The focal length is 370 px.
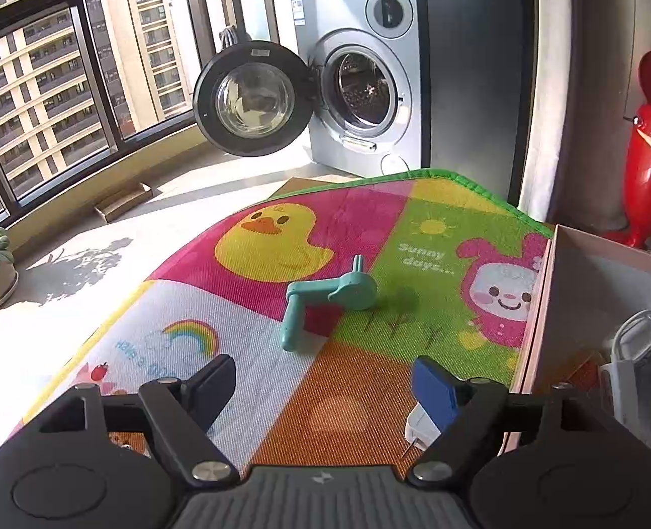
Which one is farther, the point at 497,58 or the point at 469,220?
the point at 497,58

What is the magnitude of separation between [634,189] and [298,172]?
1.38 meters

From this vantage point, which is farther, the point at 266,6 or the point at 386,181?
the point at 266,6

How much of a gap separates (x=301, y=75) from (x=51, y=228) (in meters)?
1.45

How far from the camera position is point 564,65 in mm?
742

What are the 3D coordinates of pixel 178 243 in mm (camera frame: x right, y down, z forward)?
(-570, -83, 1375)

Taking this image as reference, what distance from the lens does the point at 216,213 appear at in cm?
150.4

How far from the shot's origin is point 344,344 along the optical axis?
262mm

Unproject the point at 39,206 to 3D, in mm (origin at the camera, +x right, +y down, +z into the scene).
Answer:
(-1447, -303, 1477)

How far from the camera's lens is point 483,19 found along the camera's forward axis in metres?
0.83

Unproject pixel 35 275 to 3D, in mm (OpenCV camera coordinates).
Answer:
(-1329, 44, 1345)

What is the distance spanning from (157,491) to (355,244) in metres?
0.31

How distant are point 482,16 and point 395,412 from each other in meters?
1.08

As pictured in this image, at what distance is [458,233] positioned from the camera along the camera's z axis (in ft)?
1.12

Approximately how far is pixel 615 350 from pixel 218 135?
4.989 ft

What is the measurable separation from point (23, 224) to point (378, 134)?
1.74 meters

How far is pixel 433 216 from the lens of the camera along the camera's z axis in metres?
0.37

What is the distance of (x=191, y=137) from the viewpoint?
197.1 centimetres

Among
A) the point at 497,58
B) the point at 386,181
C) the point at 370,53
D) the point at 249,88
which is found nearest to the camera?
the point at 386,181

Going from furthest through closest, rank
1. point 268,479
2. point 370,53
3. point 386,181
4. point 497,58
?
point 370,53 > point 497,58 > point 386,181 > point 268,479

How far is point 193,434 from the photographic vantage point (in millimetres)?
68

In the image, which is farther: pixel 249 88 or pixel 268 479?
pixel 249 88

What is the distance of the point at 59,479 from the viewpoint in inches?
1.68
